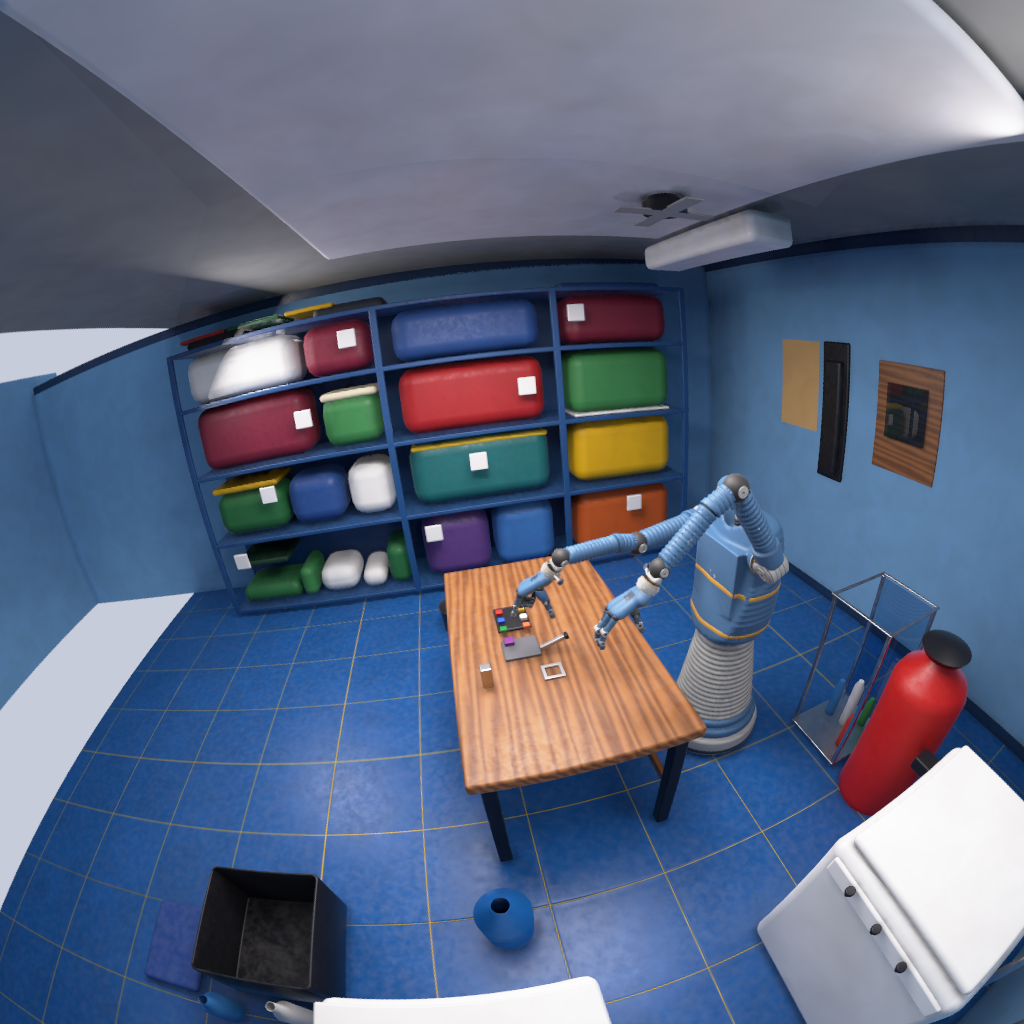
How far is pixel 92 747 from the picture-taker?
2.11 m

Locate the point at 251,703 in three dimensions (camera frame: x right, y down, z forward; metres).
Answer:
(-1.984, 1.458, 2.827)

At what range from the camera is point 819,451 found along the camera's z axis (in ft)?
10.60

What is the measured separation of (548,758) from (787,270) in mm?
4132

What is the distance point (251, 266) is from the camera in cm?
242.9

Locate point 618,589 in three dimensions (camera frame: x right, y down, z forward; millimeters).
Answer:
(970, 706, 3991)

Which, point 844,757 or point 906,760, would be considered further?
point 844,757

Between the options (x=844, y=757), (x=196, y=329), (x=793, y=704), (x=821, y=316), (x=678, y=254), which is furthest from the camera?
(x=196, y=329)

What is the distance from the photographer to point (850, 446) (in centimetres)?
287.5

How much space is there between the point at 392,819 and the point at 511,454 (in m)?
3.04

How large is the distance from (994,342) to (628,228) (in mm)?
2500

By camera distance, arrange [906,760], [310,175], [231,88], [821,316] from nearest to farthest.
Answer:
[231,88] → [310,175] → [906,760] → [821,316]

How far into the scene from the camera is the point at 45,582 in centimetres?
333.2

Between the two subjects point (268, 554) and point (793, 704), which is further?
point (268, 554)

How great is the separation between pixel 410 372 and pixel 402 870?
3577 mm

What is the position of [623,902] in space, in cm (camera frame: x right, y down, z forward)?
(49.8, 174.4, 143.9)

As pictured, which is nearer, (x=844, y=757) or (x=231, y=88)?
(x=231, y=88)

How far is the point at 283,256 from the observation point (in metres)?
2.43

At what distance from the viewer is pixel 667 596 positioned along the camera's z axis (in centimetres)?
377.9

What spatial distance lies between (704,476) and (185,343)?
5782 mm

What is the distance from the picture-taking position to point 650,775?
2117 millimetres

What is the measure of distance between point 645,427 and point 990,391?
120.50 inches

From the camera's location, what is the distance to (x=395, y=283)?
3.86 m
